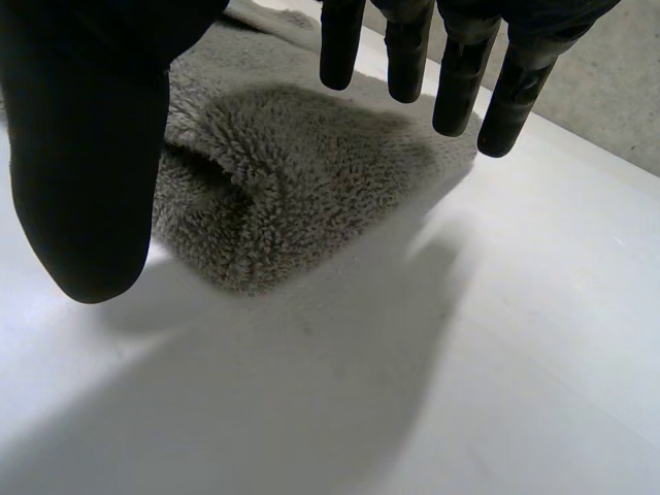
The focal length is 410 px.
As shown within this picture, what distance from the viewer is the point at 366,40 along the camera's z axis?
60.1 centimetres

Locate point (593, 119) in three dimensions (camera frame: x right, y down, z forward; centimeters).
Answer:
(37.0, -17.3, 55.7)

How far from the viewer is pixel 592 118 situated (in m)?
0.557

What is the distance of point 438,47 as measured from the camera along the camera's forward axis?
0.628 metres

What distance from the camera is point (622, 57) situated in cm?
51.7

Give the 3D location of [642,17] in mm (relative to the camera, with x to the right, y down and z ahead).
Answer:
(387, -278, 494)

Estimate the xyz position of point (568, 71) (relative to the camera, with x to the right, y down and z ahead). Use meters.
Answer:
(0.332, -0.237, 0.552)

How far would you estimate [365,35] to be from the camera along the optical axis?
0.622 meters

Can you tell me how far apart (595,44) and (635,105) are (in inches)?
3.77

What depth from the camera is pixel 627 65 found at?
517 millimetres

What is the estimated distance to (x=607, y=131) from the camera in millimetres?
554

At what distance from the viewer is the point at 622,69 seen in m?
0.522

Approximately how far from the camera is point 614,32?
1.683 feet
